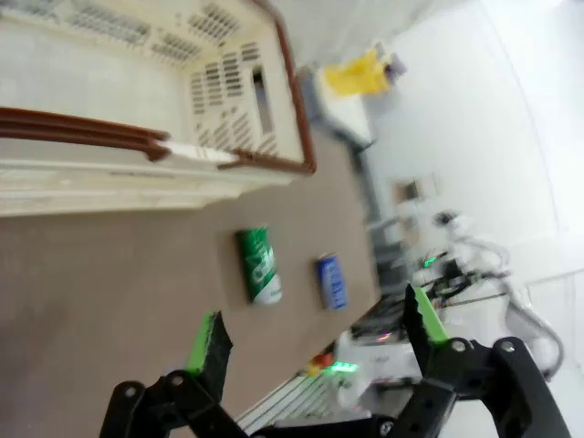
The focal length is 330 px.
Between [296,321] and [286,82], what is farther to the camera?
[296,321]

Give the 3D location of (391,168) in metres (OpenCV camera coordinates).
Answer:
(1.467, -0.844, 4.731)

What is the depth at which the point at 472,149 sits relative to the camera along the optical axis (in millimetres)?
4044

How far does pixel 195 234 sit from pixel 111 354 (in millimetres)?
219

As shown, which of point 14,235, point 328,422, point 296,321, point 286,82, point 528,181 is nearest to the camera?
point 328,422

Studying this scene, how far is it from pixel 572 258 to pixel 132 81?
5011 mm

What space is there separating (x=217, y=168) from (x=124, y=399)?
0.719 ft

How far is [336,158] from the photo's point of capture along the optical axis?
3.511ft

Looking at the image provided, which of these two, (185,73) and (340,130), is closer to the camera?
(185,73)

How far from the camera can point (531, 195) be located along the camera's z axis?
3.627 m

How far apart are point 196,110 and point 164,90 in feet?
0.206

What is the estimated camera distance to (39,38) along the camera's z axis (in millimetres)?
273

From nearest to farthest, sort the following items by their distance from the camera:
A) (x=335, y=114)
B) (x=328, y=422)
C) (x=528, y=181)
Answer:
(x=328, y=422)
(x=335, y=114)
(x=528, y=181)

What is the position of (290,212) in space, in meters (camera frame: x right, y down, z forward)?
(-0.004, -0.029, 0.737)

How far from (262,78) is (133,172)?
0.887 feet

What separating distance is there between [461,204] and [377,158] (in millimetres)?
1438

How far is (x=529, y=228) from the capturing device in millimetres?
3664

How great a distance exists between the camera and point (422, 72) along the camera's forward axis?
4284 millimetres

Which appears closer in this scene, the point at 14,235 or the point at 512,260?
the point at 14,235

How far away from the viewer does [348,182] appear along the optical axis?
112.1cm

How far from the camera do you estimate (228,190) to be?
392 millimetres

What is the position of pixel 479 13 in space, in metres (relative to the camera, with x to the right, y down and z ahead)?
(2.790, -3.161, 3.630)

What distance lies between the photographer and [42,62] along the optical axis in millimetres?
280
